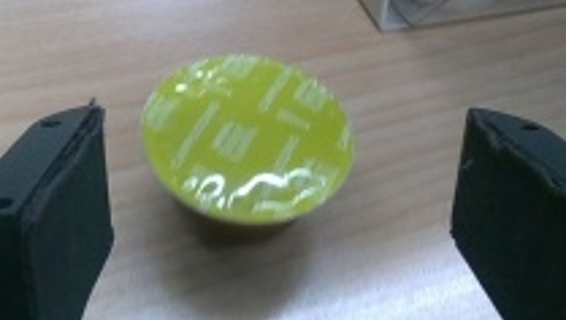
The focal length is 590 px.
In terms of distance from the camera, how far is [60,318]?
8.1cm

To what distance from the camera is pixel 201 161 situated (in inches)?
5.41

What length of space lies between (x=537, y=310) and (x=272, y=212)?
6.1 centimetres

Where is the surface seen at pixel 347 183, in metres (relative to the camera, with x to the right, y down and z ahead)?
(0.020, 0.007, 0.186)

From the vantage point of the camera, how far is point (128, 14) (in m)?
0.218

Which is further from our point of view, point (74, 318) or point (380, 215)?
point (380, 215)

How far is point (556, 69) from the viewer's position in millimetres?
235

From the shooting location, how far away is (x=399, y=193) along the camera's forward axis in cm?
18.6

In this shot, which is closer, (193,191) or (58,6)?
(193,191)

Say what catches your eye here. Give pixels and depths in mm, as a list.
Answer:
- green-lidded capsule (247, 139): 143 mm

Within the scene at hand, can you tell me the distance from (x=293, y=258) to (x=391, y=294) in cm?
2.8

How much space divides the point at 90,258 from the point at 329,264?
0.086 m

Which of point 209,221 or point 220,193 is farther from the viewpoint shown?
point 209,221

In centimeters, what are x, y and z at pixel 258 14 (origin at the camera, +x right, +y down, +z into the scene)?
(-1.0, -5.6, 22.8)

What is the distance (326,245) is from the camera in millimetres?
171

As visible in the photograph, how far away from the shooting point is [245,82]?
15.4 cm

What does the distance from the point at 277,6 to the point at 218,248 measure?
110 mm

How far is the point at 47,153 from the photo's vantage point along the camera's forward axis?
8.6 centimetres
